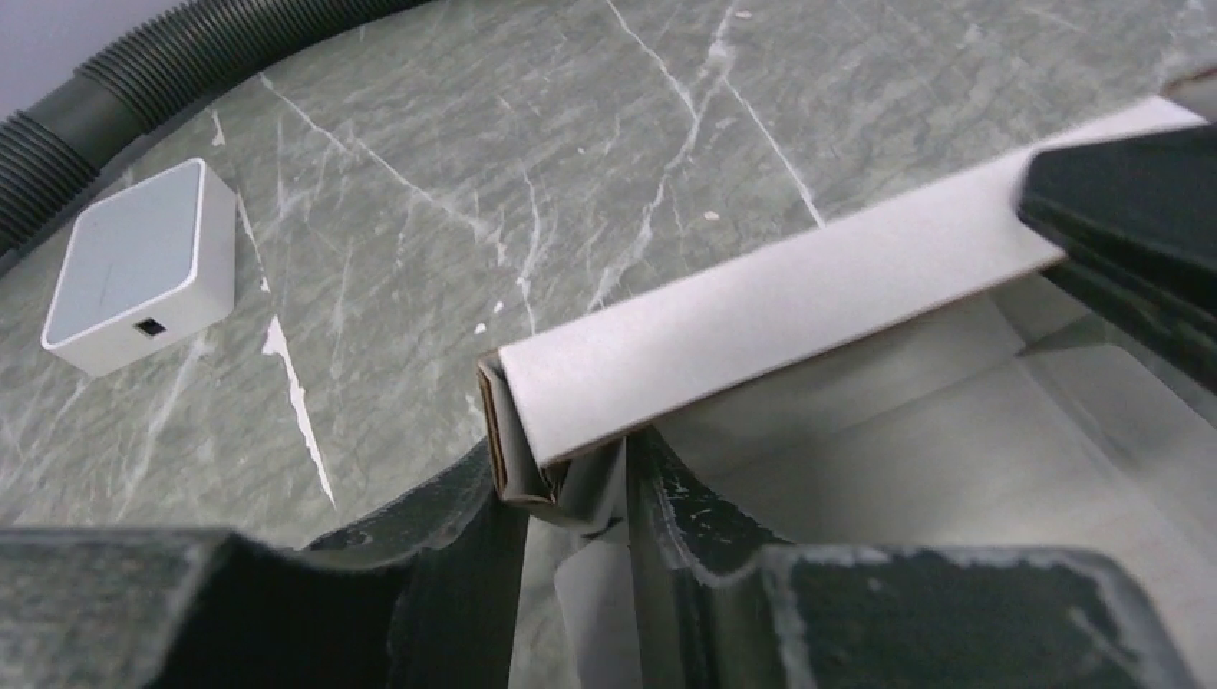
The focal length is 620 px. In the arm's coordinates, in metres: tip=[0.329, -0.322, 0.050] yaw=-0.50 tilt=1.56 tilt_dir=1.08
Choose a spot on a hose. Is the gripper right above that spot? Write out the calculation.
Hose: at (191, 50)
Going straight down, the gripper lands at: (613, 484)
Gap right in the image ~ -0.258 m
Gap up in the image ~ 0.294 m
Image right, in the arm's axes = (cos(yaw), sin(yaw)) = (cos(-0.50), sin(-0.50)) = (0.878, -0.479)
Image up, in the arm's axes = (-sin(yaw), cos(yaw)) = (0.479, 0.878)
Move = gap right * image right + gap up * image up = -0.258 * (0.878, -0.479) + 0.294 * (0.479, 0.878) = (-0.086, 0.382) m
New position = tip + move = (0.329, -0.322) + (-0.086, 0.382) = (0.243, 0.060) m
Distance to move = sqrt((-0.086)**2 + 0.382**2) = 0.392 m
Lined up (within 0.02 m)? 0.392 >= 0.02, so no
